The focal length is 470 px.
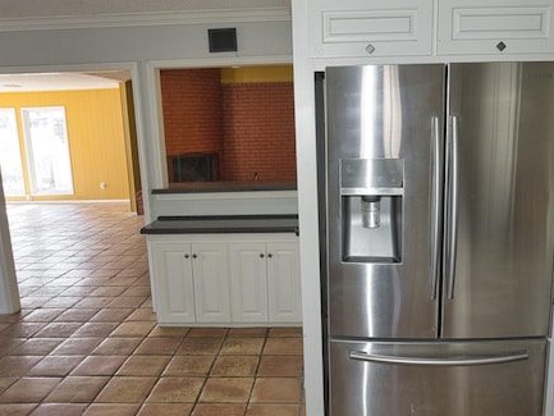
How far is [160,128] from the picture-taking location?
388 centimetres

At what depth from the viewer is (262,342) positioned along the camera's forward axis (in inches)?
137

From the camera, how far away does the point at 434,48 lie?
186 cm

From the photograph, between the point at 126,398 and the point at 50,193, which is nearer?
the point at 126,398

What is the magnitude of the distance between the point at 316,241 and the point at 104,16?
2688 millimetres

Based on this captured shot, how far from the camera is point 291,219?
377cm

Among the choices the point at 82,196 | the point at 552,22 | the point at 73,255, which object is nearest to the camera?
the point at 552,22

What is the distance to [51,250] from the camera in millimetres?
6643

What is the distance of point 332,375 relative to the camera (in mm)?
2028

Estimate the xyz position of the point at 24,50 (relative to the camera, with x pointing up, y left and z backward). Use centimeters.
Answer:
(123, 196, -389)

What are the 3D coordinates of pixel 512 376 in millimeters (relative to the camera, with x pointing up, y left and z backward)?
(-709, -987, -1898)

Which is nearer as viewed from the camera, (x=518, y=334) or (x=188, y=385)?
(x=518, y=334)

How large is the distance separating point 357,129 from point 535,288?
3.22ft

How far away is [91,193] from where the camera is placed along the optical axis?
10494 mm

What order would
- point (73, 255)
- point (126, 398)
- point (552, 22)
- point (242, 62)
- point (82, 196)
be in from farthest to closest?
point (82, 196) → point (73, 255) → point (242, 62) → point (126, 398) → point (552, 22)

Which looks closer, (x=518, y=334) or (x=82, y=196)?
(x=518, y=334)

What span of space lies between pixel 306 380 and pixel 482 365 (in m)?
0.80

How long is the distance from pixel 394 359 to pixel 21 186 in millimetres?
10813

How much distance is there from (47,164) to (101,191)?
133cm

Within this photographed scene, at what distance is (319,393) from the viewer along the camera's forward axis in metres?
2.23

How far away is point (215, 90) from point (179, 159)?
53.6 inches

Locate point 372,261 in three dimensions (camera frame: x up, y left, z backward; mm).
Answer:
(-221, -396, -1915)

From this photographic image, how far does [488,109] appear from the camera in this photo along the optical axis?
69.5 inches
